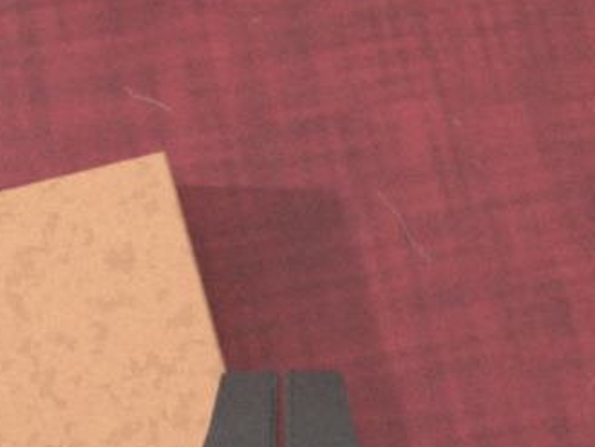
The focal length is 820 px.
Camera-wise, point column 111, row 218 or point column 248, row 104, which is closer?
point column 111, row 218

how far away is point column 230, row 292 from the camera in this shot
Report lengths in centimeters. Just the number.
23.1

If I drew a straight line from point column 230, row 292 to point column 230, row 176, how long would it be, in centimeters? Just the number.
3.4

